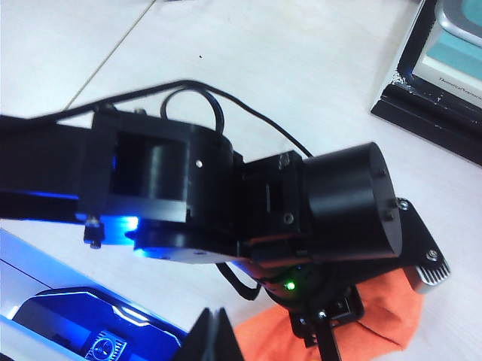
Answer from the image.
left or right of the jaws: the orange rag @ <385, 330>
right
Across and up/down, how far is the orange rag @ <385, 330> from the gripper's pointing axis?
right by 5.0 inches and down by 7.1 inches
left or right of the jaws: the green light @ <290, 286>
right
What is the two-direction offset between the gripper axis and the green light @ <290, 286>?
right by 1.5 inches and down by 4.1 inches
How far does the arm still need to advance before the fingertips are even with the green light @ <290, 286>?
roughly 3.9 inches
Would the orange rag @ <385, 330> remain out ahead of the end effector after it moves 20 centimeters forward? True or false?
false
